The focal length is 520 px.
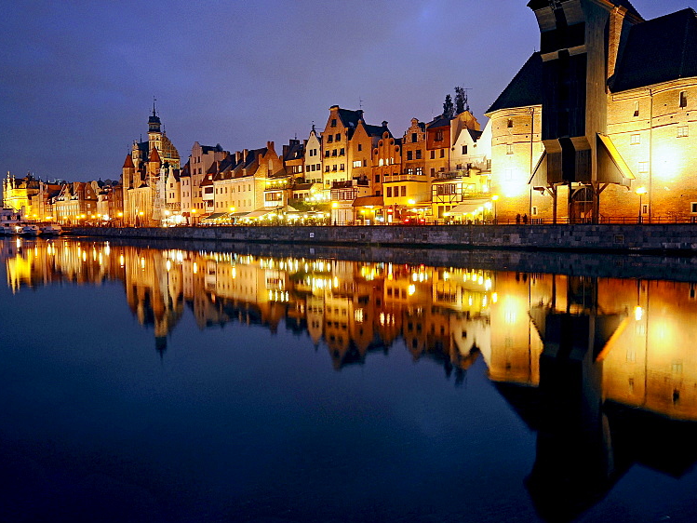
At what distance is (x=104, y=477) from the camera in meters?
5.32

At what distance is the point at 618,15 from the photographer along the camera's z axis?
37.8 meters

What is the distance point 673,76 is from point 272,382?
3714 centimetres

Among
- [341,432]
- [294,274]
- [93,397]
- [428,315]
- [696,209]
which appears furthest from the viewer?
[696,209]

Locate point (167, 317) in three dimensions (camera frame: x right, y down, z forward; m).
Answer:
(-5.16, 1.61, 15.13)

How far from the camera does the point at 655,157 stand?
35.1m

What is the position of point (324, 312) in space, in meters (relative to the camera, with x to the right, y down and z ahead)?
(-0.70, 1.48, 15.28)

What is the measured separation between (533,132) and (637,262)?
56.9ft

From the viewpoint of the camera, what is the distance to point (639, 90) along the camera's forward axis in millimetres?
35971

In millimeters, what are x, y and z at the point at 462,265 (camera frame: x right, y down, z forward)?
(6375, 235, 28949)

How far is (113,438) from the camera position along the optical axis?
6.36 metres

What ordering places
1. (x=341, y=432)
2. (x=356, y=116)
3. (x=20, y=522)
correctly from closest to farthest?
(x=20, y=522) < (x=341, y=432) < (x=356, y=116)

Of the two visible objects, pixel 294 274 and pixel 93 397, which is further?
pixel 294 274

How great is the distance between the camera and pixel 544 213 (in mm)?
40235

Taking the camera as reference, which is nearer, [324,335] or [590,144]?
[324,335]

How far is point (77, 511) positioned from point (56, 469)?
3.40 ft

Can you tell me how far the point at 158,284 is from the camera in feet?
76.4

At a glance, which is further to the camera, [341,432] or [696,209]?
[696,209]

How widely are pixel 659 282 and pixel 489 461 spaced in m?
17.8

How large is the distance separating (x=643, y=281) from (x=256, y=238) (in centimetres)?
4513

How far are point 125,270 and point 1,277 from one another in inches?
231

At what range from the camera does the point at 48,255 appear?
4489 centimetres

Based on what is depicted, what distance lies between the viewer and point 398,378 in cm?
866
